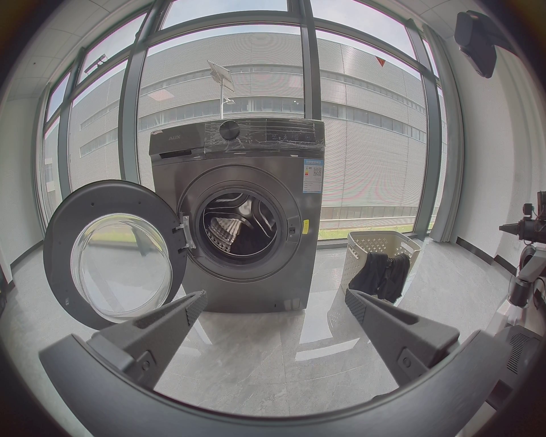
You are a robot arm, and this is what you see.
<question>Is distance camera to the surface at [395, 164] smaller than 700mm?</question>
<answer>No</answer>
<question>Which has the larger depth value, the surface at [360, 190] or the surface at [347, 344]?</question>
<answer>surface at [360, 190]</answer>
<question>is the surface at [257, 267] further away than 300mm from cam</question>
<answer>Yes</answer>
